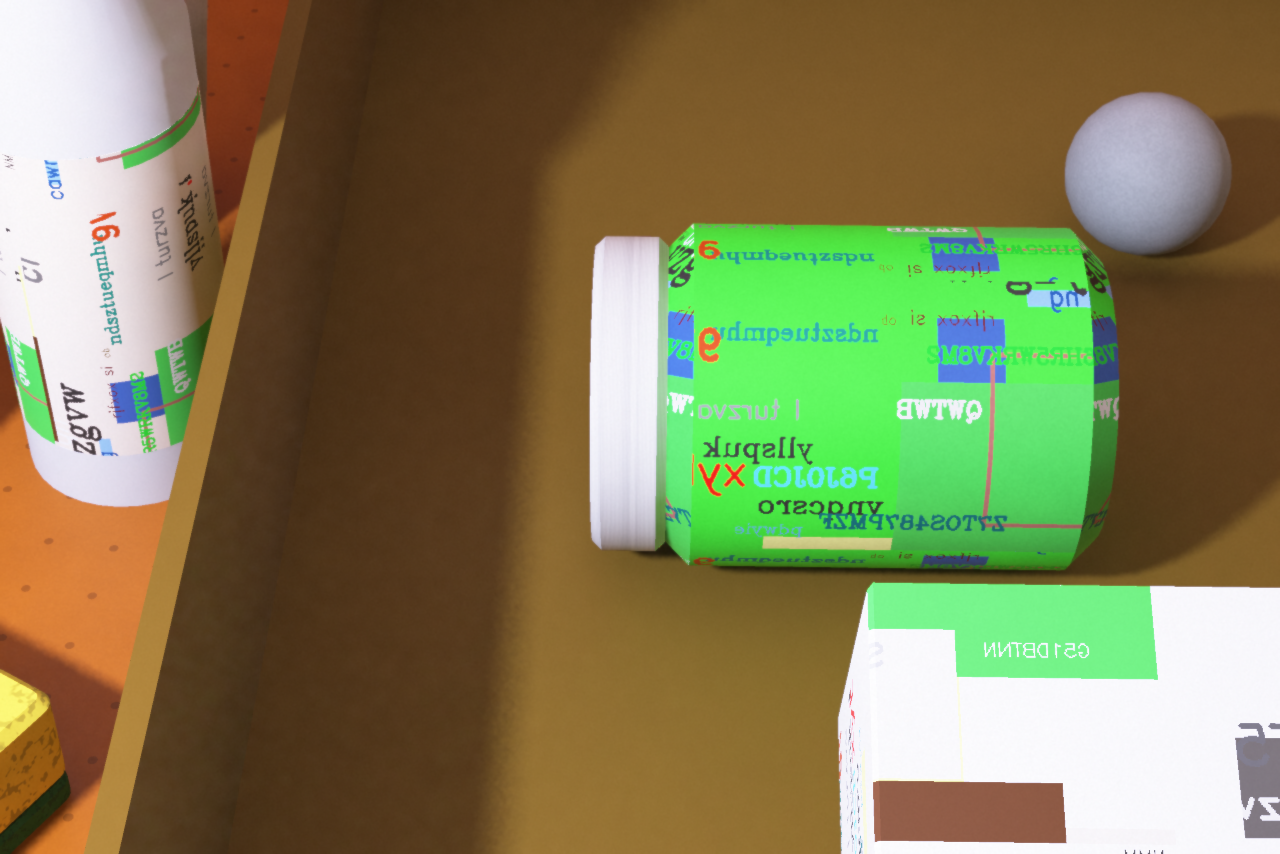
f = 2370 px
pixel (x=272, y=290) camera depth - 19.3 in.
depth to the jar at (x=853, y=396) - 18.0 in.
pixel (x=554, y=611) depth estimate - 19.4 in.
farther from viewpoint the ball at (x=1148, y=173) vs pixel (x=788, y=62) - Pixel (x=788, y=62).
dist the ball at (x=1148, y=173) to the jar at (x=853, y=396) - 5.6 in.
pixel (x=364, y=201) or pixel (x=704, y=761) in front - Pixel (x=704, y=761).
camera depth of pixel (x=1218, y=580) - 19.7 in.
